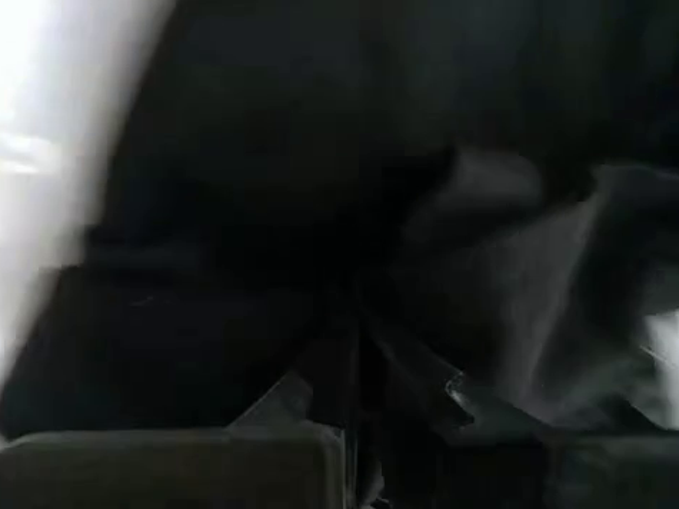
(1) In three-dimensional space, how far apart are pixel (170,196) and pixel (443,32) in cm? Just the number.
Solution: 8.5
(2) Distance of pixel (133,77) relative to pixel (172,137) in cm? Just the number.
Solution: 1.6
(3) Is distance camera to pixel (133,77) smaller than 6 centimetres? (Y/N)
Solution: N
